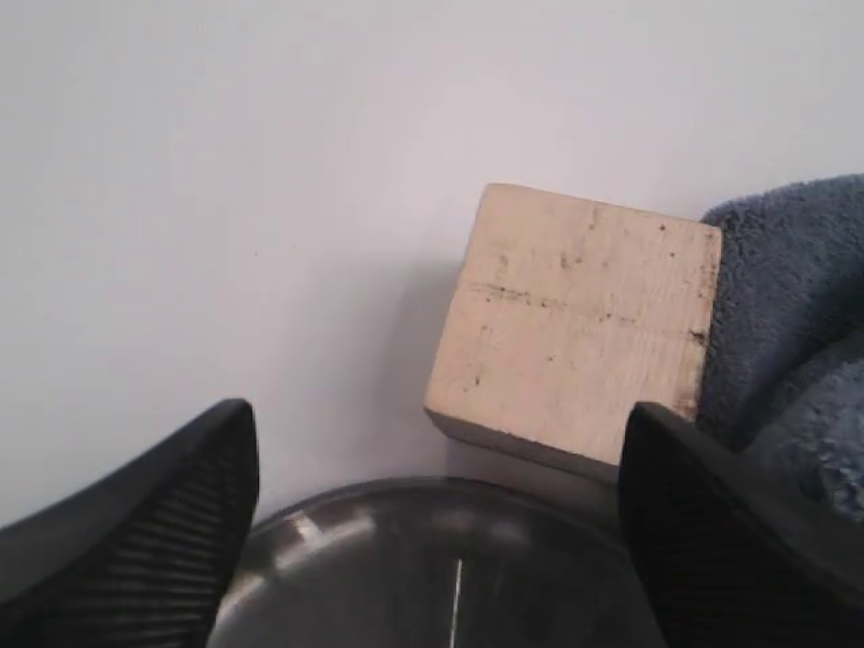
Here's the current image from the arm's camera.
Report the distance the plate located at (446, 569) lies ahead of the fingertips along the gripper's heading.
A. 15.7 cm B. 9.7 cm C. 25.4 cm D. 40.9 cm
B. 9.7 cm
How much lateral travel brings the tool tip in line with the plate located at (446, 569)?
0.5 cm to the right
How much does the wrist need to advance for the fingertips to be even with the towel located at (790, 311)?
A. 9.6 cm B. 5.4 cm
A. 9.6 cm
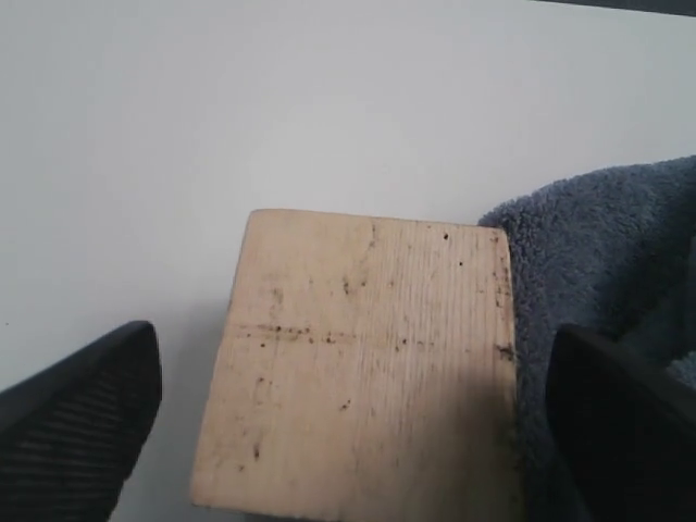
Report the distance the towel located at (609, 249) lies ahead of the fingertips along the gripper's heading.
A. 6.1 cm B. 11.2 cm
A. 6.1 cm
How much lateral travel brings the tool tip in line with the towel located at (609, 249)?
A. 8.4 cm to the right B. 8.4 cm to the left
A. 8.4 cm to the right
